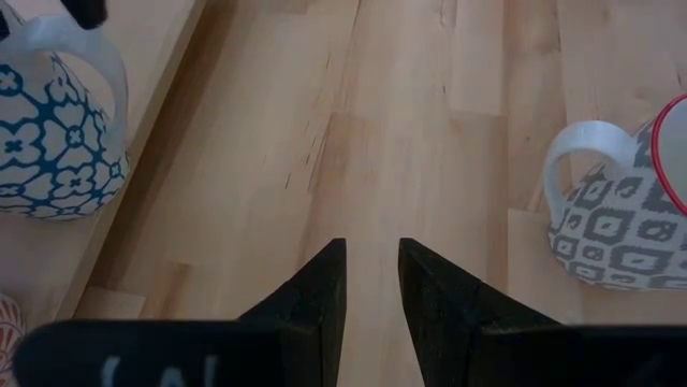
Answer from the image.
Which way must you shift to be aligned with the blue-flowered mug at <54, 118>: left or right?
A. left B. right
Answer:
A
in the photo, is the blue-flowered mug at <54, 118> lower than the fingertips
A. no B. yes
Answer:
A
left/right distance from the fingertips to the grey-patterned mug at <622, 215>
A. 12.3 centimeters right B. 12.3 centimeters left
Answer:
A
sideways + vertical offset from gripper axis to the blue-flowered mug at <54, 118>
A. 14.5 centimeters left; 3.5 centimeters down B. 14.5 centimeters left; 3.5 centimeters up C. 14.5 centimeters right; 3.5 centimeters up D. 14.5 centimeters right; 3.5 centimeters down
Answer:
B
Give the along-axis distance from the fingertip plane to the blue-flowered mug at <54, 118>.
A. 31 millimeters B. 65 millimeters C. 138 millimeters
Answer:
B
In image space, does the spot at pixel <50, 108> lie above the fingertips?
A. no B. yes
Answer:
B
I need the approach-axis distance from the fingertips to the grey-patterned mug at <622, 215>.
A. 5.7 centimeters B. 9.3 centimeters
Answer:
A
